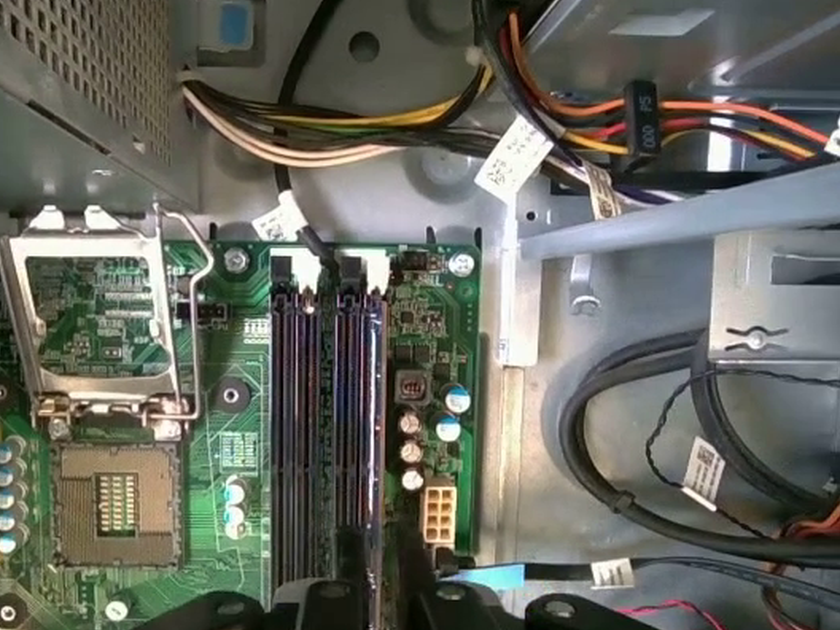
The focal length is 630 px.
**Question:** Suppose a hand passes sideways just in front of the lens, blocking the open processor socket at x=112, y=503 earlier than the ram at x=377, y=443. From which side, left or right, did it enter?
**Answer:** left

**Question:** If this picture were rotated 180 degrees, would the open processor socket at x=112, y=503 end up to the left or right of the ram at x=377, y=443?
**Answer:** right

